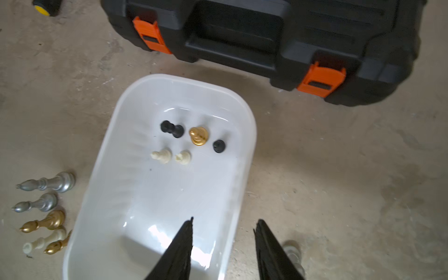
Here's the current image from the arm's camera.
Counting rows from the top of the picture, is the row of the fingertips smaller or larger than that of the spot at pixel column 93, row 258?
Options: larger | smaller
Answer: smaller
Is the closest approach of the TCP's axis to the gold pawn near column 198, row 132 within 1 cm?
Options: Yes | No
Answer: No
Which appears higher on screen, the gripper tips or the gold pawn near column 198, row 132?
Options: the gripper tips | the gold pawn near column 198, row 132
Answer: the gold pawn near column 198, row 132
